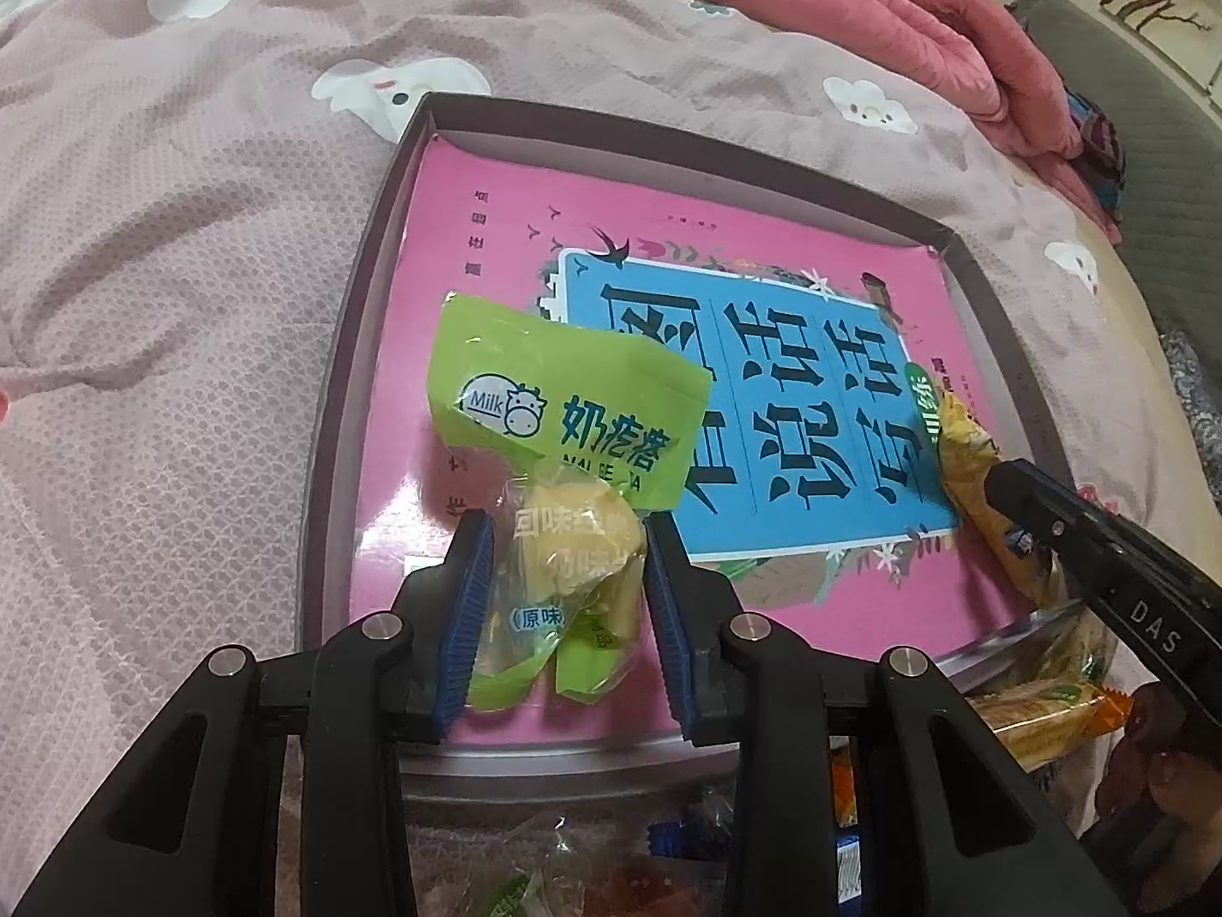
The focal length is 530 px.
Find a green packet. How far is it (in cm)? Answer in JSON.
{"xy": [528, 388], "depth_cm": 11.1}
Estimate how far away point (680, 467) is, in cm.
13.6
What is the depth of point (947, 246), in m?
0.249
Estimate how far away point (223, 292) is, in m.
0.147
